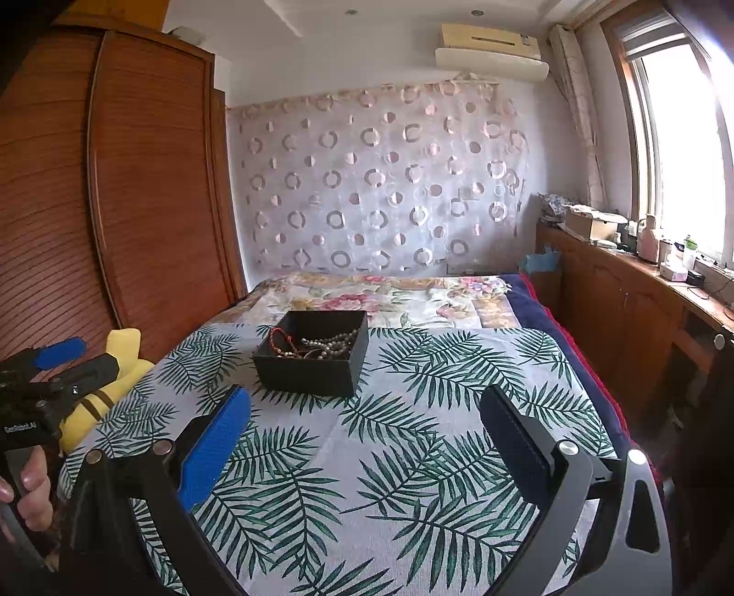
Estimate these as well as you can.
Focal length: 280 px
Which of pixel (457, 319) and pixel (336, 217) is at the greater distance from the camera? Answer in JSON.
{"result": "pixel (336, 217)"}

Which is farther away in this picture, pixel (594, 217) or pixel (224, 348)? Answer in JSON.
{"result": "pixel (594, 217)"}

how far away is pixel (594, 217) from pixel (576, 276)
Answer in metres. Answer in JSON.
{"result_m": 0.39}

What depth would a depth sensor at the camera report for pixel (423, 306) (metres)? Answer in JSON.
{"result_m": 1.22}

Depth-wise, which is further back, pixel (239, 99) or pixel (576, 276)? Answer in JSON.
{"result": "pixel (239, 99)"}

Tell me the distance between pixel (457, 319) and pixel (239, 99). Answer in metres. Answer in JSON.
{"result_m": 2.46}

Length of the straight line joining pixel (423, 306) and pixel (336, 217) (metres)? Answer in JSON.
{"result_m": 1.25}

